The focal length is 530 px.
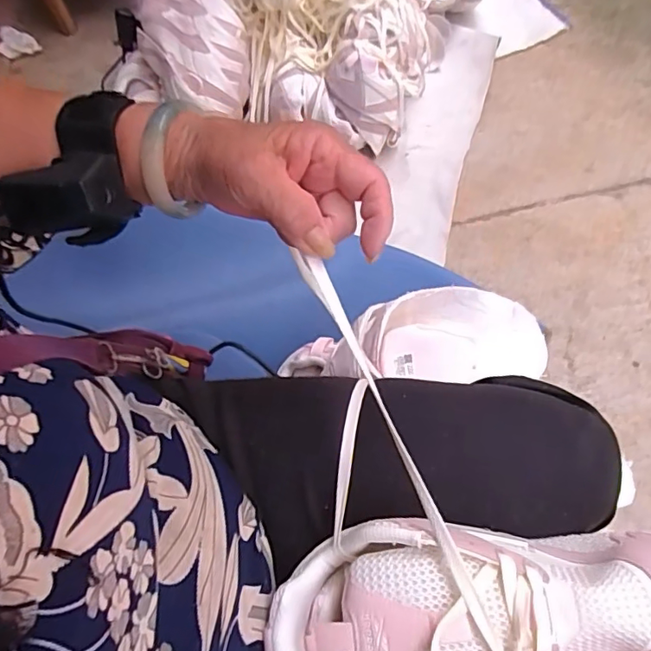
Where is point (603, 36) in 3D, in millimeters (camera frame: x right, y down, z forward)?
(636, -655, 1204)

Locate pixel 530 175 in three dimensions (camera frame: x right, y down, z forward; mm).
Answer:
(412, -298, 1050)

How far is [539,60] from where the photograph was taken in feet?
3.95

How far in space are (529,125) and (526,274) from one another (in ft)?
1.22

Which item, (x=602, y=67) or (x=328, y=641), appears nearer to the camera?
(x=328, y=641)

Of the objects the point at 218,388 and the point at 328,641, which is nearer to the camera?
the point at 328,641

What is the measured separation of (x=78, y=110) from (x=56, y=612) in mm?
254

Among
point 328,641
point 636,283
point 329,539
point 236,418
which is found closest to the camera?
point 328,641

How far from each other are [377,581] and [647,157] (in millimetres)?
1055

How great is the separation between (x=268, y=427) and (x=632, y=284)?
30.11 inches

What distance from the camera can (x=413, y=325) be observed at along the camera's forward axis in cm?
57.7

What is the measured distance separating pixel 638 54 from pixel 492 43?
1.086ft

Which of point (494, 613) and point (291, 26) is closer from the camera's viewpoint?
point (494, 613)

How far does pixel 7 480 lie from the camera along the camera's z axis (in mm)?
199

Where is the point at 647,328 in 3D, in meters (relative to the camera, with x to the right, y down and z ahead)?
(0.526, 0.007, 0.828)

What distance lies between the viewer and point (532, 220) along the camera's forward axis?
96.3 centimetres

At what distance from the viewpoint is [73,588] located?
200 millimetres

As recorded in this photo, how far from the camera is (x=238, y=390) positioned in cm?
40.2

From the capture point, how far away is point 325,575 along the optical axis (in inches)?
12.07

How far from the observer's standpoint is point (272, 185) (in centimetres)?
27.0

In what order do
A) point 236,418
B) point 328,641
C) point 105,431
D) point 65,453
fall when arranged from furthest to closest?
point 236,418 → point 328,641 → point 105,431 → point 65,453

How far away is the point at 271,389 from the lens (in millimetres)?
400

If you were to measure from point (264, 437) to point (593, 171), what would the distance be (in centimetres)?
95.1
